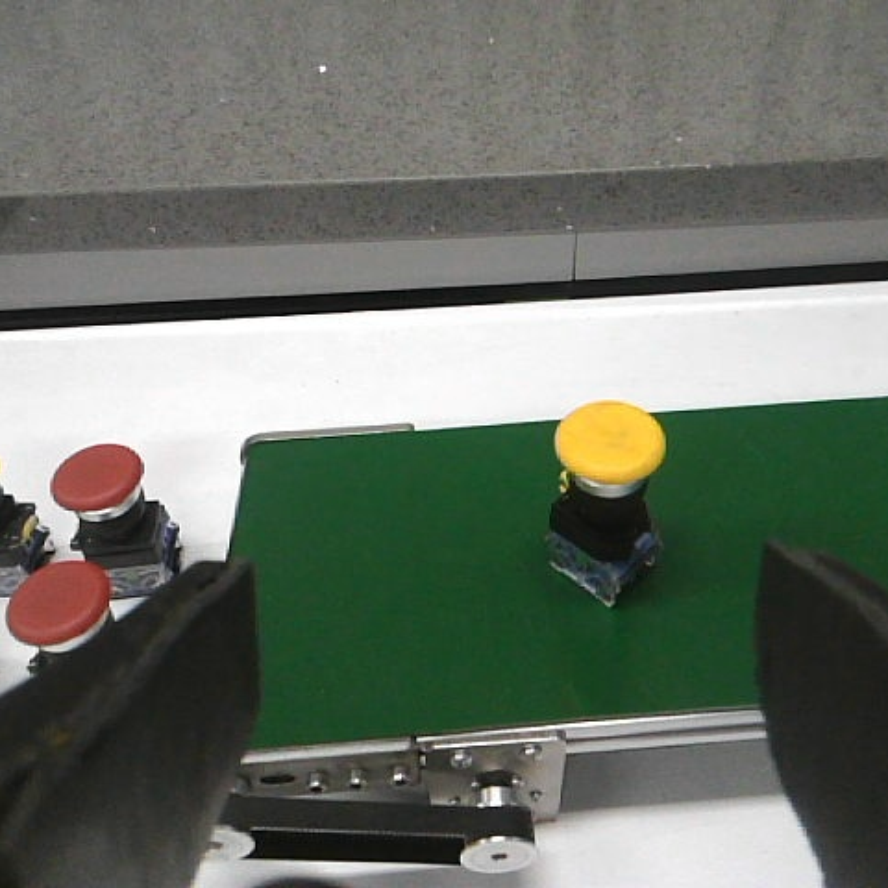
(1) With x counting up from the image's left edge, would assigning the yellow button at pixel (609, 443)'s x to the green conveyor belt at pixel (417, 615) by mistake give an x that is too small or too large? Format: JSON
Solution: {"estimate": "too large"}
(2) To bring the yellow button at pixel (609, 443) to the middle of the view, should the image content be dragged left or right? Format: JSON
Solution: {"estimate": "left"}
